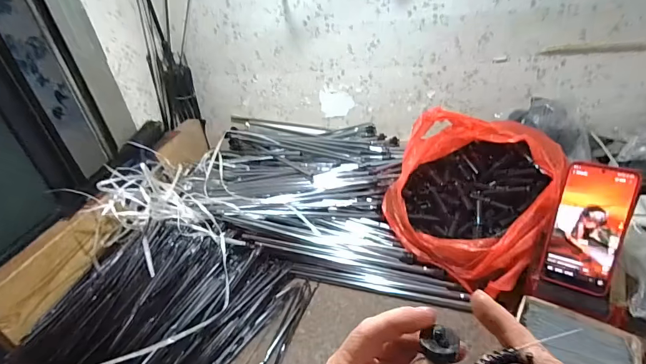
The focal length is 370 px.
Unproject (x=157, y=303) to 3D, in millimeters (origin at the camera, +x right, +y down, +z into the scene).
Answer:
(-254, 186, 564)

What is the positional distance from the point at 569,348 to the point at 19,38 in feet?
3.62

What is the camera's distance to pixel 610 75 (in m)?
0.72

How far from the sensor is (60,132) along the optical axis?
880 mm

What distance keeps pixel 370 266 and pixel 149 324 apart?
354 millimetres

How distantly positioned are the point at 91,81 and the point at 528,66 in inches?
34.10

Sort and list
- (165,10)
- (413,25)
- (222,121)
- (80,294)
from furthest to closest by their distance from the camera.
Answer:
(222,121) → (165,10) → (413,25) → (80,294)

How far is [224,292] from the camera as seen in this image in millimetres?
582

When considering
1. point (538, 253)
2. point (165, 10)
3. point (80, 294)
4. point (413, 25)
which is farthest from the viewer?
point (165, 10)

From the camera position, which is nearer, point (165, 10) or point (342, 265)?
point (342, 265)

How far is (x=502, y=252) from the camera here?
0.52 meters

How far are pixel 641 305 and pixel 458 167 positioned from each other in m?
0.32

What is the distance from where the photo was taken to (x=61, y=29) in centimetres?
63.9

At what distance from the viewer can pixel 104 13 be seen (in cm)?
73.2

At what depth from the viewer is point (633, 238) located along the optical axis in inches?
20.18

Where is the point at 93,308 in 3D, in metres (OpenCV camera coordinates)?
(-0.352, 0.194, 0.562)

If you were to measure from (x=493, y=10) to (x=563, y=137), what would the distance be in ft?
0.90

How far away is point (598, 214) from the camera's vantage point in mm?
467

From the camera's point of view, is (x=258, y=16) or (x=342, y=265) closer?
(x=342, y=265)

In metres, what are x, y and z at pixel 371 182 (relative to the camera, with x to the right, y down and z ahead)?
(0.095, 0.002, 0.723)

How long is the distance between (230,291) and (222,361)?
10.1 cm

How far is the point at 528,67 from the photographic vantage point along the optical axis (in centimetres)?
74.9
